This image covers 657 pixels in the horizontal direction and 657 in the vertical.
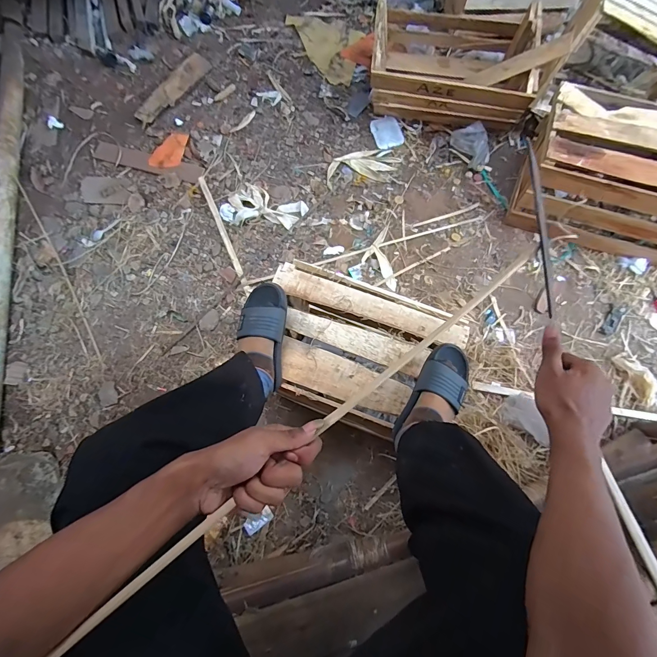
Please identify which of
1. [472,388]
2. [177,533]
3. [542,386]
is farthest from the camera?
[472,388]

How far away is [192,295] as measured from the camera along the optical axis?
138.7 cm

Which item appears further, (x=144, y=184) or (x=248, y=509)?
(x=144, y=184)

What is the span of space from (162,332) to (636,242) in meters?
1.89

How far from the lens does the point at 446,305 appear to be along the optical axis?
4.368 feet

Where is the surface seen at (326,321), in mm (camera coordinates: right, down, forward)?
(-7, -19, 884)

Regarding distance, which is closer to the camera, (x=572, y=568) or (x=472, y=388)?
(x=572, y=568)

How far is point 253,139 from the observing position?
162.1 cm

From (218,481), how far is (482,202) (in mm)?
1566

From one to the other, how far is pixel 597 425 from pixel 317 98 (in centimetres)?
181.8

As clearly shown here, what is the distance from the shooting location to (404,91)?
1.36m

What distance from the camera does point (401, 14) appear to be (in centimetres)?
156.4

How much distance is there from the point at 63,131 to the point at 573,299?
241.3 cm

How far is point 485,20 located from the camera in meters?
1.51

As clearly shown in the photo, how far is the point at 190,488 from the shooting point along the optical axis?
0.32 m

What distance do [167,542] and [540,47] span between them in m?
1.81

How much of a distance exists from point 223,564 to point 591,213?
1.75 meters

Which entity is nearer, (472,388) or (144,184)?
(472,388)

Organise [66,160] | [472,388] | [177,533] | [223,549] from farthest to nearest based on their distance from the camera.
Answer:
[66,160], [472,388], [223,549], [177,533]

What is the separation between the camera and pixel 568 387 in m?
0.40

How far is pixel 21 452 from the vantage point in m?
1.26

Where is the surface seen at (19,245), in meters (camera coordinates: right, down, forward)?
(-1.299, -0.351, 1.469)

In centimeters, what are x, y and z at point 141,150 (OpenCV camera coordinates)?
(-85.4, -81.4, 159.8)
